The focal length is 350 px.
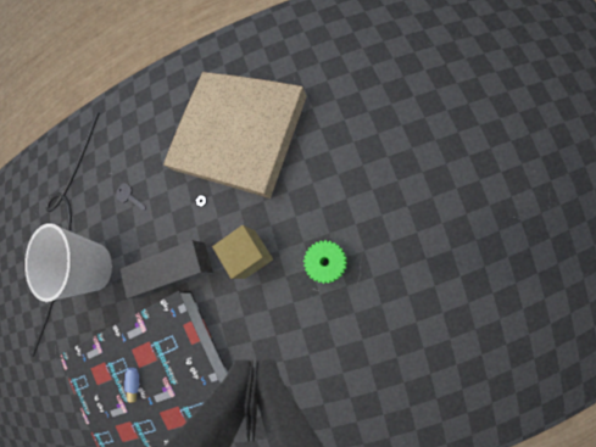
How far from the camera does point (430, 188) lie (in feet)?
1.12

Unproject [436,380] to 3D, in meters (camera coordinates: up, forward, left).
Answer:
(-0.156, 0.309, -0.141)

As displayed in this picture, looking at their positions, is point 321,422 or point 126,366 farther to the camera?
point 126,366

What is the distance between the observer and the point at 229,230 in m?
0.38

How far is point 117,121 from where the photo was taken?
444 millimetres

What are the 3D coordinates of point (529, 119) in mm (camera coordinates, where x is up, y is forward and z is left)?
(116, 327, -264)

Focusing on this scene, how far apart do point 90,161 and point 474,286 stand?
1.695 feet

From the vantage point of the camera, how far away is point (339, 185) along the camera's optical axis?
1.186ft

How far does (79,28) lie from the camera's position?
1.56m

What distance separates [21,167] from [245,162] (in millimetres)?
458

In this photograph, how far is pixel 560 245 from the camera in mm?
301

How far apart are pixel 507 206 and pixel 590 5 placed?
378 millimetres

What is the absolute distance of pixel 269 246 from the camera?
1.203ft

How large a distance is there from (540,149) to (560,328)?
19.3 centimetres

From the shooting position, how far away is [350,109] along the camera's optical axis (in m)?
0.37

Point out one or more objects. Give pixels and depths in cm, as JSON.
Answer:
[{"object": "block", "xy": [166, 269], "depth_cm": 35.4}, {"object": "box", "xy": [237, 132], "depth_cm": 37.0}, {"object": "plug", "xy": [132, 384], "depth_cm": 33.0}, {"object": "book", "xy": [163, 370], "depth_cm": 34.0}, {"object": "key", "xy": [126, 195], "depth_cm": 41.4}, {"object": "cup", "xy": [54, 263], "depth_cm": 37.5}]
